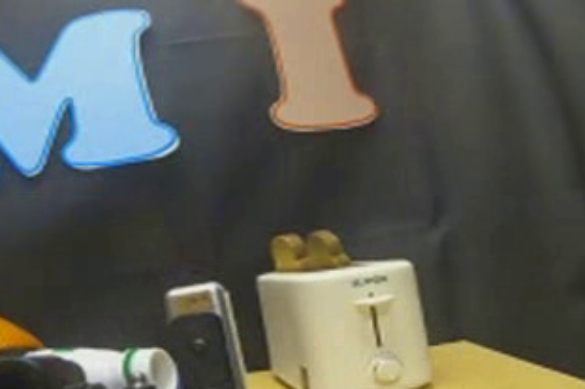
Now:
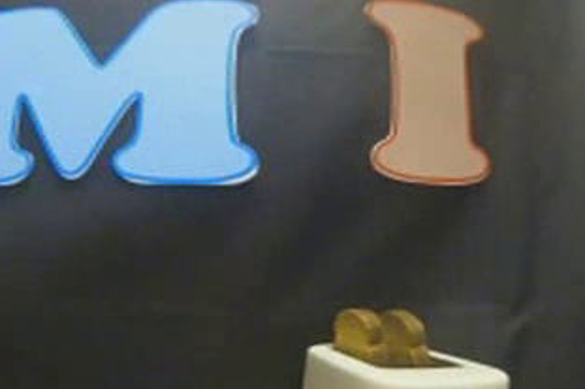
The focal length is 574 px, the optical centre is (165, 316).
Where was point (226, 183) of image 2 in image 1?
[158, 156]
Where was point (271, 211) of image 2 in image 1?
[201, 174]
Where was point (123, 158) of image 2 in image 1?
[69, 152]
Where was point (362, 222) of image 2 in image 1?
[279, 171]
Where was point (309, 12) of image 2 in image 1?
[192, 7]
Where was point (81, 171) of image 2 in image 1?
[39, 168]
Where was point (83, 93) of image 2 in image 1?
[24, 105]
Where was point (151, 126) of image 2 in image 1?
[85, 123]
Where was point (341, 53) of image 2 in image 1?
[227, 37]
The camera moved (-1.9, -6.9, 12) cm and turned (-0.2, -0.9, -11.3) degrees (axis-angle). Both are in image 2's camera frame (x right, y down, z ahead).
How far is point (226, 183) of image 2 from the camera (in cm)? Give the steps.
Match in image 1: (158, 156)
Lens distortion: too large to triangulate
Estimated depth ≈ 57.6 cm
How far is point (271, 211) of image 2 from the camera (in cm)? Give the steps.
Match in image 1: (201, 174)
Lens distortion: too large to triangulate
Estimated depth ≈ 57.6 cm
